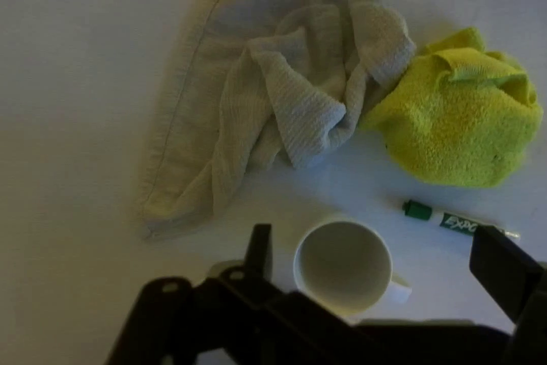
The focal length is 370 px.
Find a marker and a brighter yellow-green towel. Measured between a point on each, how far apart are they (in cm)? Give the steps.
Marker: pixel (462, 225), depth ~ 39.3 cm
Brighter yellow-green towel: pixel (456, 119), depth ~ 32.5 cm
Difference across the image ~ 10.5 cm
Depth difference = 39.3 - 32.5 = 6.8 cm
Straight-line distance = sqrt(difference across the image**2 + depth difference**2) = sqrt(10.5**2 + 6.8**2) = 12.5 cm
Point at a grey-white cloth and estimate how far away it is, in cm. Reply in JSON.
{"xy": [288, 65], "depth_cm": 36.1}
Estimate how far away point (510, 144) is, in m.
0.335
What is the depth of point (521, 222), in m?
0.395
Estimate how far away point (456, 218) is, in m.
0.394
